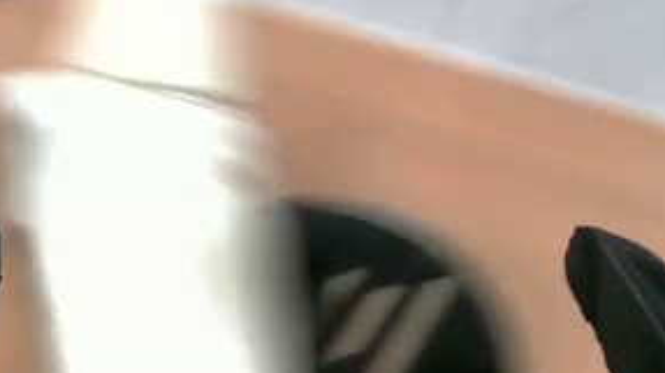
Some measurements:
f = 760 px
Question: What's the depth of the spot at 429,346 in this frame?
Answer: The camera is 25.0 centimeters from the spot at 429,346.

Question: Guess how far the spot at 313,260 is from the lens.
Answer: Its depth is about 27.6 centimeters.

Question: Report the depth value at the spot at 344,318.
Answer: It's 25.7 centimeters away.

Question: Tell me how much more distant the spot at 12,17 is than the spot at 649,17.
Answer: The spot at 12,17 is farther by 19.9 centimeters.

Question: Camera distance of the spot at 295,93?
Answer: It's about 70.3 centimeters away.

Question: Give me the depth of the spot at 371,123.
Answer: It's 67.0 centimeters away.

